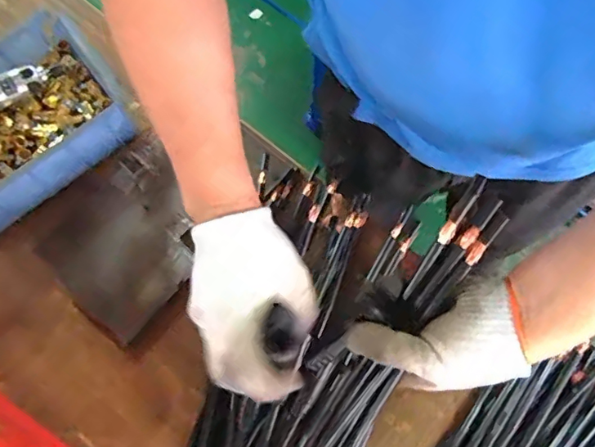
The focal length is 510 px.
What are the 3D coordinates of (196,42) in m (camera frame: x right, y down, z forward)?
(-0.074, -0.133, 0.375)

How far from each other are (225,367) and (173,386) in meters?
0.233

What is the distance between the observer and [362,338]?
38.7cm

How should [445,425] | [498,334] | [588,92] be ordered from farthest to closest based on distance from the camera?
1. [445,425]
2. [498,334]
3. [588,92]

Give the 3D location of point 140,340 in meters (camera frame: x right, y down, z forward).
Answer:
(-0.186, 0.138, 0.611)

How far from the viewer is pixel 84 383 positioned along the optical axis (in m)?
0.606

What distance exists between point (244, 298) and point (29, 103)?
493 millimetres

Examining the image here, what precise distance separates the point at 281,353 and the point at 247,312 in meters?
0.043

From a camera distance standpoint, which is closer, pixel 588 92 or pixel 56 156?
pixel 588 92

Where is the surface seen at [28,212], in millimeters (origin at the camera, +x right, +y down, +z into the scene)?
(-356, -15, 684)

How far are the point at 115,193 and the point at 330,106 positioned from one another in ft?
1.009

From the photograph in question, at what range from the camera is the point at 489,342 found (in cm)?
36.0

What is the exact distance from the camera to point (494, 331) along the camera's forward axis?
1.185 feet

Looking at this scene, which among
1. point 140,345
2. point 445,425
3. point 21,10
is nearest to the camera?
point 445,425

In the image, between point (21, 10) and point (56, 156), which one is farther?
point (21, 10)

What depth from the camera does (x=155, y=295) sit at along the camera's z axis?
0.631 m

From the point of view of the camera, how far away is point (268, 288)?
1.282 ft

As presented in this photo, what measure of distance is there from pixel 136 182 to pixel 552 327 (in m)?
0.515

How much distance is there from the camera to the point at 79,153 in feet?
2.136

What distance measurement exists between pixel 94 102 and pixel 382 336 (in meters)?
0.517

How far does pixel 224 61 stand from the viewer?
39.7 centimetres

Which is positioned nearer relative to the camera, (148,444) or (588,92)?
(588,92)

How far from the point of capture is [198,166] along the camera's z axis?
1.267 ft
